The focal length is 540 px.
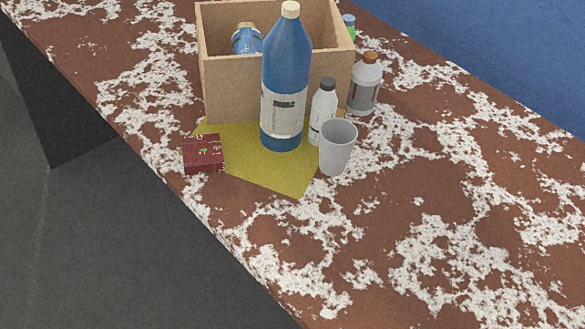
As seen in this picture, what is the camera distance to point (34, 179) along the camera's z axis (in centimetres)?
194.7

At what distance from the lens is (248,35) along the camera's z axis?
111.8cm

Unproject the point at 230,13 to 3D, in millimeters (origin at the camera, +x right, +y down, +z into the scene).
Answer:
(-133, -327, 1159)

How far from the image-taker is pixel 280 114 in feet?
3.332

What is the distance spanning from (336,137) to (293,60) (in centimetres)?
20.0

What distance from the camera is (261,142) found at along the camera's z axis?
1.104 metres

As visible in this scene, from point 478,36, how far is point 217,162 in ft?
2.448

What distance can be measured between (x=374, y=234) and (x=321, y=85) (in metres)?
0.294

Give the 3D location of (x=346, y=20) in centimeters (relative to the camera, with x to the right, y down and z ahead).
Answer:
(12.0, -32.0, 119.7)

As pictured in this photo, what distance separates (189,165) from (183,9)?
0.580 meters

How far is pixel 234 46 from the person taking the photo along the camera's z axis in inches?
44.18

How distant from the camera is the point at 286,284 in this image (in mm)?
897

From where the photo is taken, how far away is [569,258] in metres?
0.976

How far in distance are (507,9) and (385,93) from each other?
1.107ft

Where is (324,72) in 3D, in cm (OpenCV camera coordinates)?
(6.5, -18.6, 108.7)

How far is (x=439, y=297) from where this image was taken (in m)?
0.903

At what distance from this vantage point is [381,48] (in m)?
1.358

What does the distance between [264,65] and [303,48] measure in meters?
0.080
